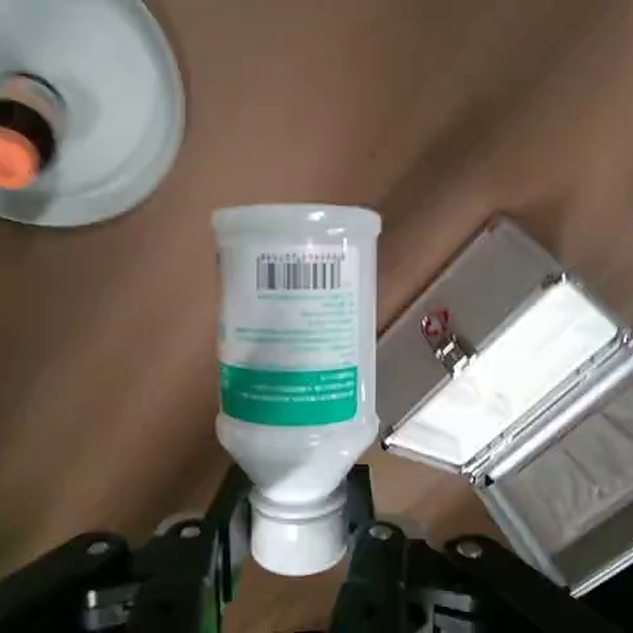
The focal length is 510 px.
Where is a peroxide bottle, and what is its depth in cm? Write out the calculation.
Position in the image: (297, 355)
Edge pixels: (296, 205), (296, 575)
Apparent size = 575 - 205 = 370 px
True size: about 9.9 cm
Depth = focal length * true size / apparent size = 510 * 9.9 / 370 = 13.6 cm
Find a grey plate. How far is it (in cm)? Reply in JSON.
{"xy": [103, 106], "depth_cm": 35.8}
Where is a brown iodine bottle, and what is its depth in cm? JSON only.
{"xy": [9, 147], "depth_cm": 27.1}
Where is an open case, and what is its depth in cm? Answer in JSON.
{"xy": [537, 422], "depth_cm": 58.3}
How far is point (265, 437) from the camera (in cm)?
12.7
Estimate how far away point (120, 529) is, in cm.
68.0
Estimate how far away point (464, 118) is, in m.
0.453
